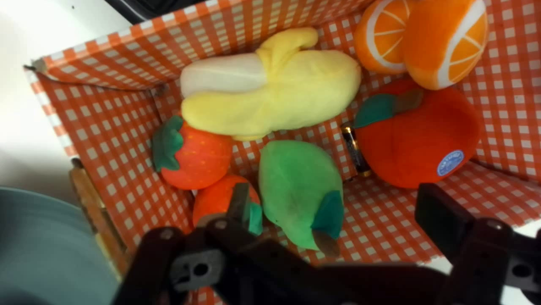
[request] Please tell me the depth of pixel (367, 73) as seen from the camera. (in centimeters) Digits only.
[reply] 24.5
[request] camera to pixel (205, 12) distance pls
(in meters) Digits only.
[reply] 0.139
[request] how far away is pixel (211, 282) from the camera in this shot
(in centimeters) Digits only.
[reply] 11.7
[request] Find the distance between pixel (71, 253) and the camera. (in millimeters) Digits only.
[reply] 251
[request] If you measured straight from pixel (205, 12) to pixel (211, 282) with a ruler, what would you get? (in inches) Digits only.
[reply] 4.5
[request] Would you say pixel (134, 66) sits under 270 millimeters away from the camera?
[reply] yes
